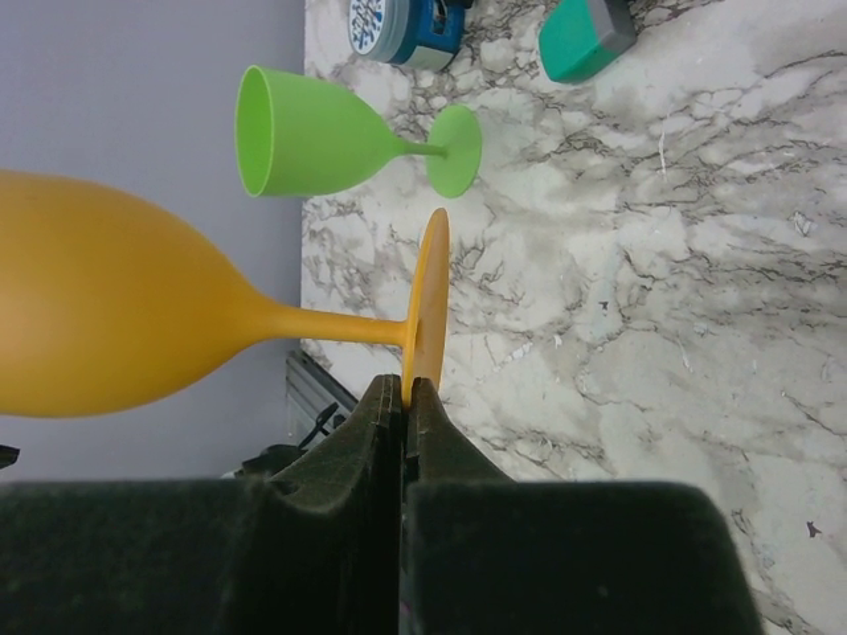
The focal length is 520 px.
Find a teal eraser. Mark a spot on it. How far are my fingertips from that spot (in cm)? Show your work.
Where the fingertips would meet: at (407, 389), depth ≈ 14.9 cm
Teal eraser: at (586, 33), depth ≈ 28.8 cm
Ahead = object depth - fingertip depth = 28.8 - 14.9 = 13.9 cm
Right of the fingertips ≈ 9.5 cm
Down from the fingertips ≈ -18.1 cm
Total distance = √(ahead² + right² + down²) = √(13.9² + 9.5² + (-18.1)²) = 24.7 cm
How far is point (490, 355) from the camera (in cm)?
42.1
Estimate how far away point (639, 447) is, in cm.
31.3
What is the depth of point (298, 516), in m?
0.042
